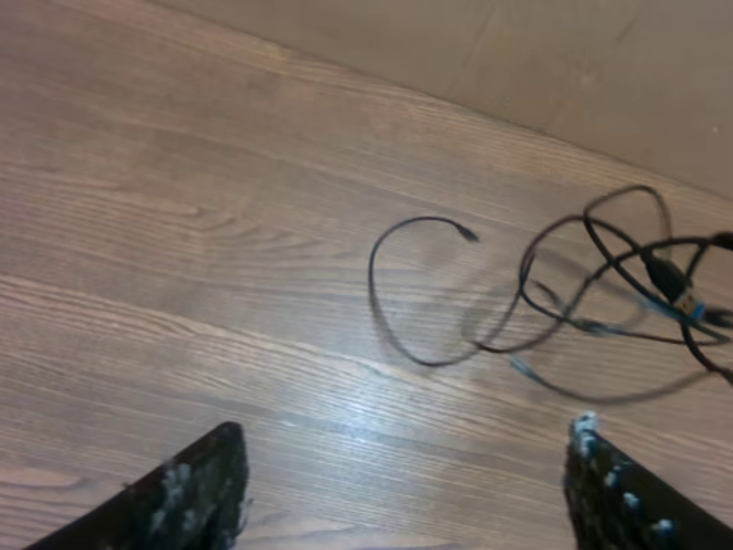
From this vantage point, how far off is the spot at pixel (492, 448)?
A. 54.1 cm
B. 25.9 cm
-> A. 54.1 cm
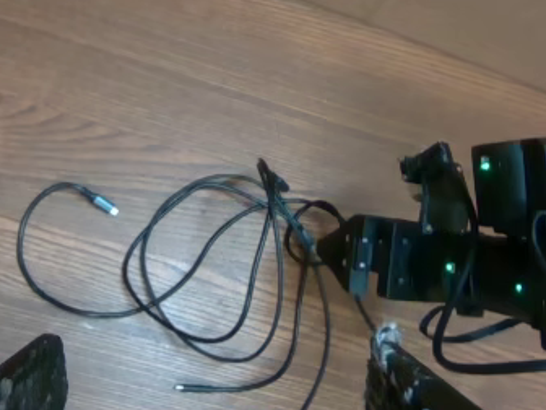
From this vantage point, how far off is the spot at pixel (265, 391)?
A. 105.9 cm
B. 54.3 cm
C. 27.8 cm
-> B. 54.3 cm
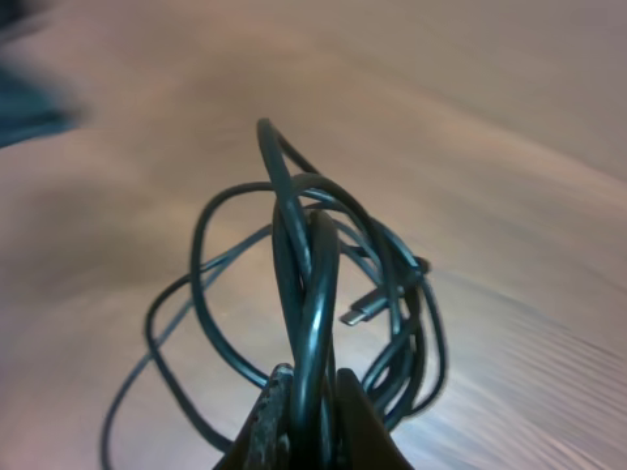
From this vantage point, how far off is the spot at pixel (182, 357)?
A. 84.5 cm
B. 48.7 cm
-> B. 48.7 cm
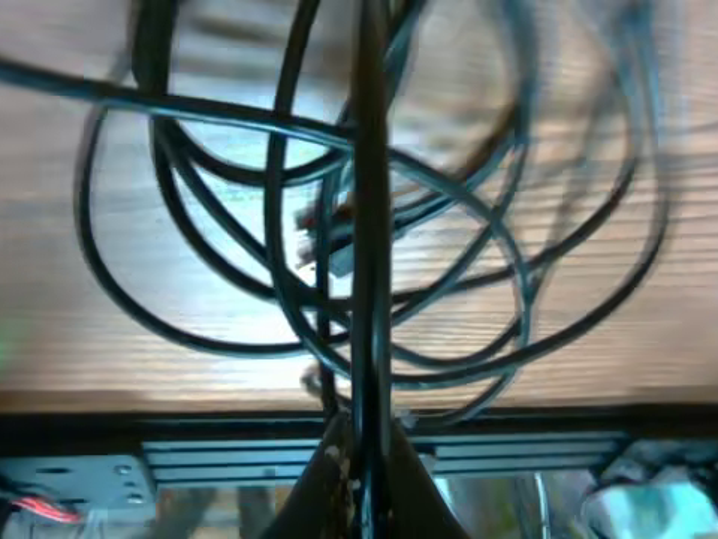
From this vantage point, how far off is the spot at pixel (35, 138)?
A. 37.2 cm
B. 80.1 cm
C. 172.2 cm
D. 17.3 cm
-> D. 17.3 cm
